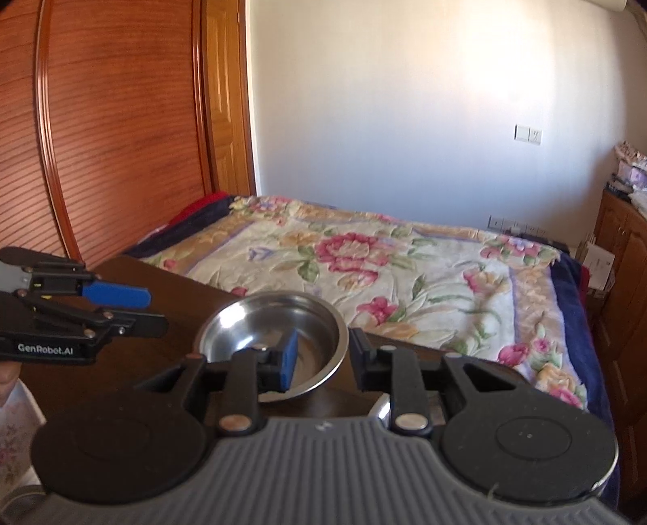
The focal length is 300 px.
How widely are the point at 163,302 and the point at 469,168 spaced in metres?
1.727

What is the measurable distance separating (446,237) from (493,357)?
0.573 m

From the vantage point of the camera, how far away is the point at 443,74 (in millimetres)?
1353

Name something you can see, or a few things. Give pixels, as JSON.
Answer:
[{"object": "steel bowl", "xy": [271, 335]}]

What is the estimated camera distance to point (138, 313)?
17.0 centimetres

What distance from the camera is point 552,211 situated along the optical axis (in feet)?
4.577

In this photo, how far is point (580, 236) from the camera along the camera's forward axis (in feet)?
4.409

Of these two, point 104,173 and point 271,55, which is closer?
point 104,173

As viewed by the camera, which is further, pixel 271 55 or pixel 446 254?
pixel 271 55

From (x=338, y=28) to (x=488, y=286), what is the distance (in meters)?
1.738

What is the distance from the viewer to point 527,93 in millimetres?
1173

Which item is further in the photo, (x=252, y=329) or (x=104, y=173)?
(x=104, y=173)

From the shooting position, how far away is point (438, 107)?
4.810ft

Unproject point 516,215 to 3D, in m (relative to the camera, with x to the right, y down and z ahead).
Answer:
(1.160, -0.296, 1.530)

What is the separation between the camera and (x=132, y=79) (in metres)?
0.725

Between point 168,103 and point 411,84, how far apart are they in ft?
4.315

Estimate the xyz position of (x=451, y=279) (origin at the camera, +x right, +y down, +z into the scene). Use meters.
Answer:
(0.368, 0.044, 0.820)

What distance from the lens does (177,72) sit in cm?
87.8
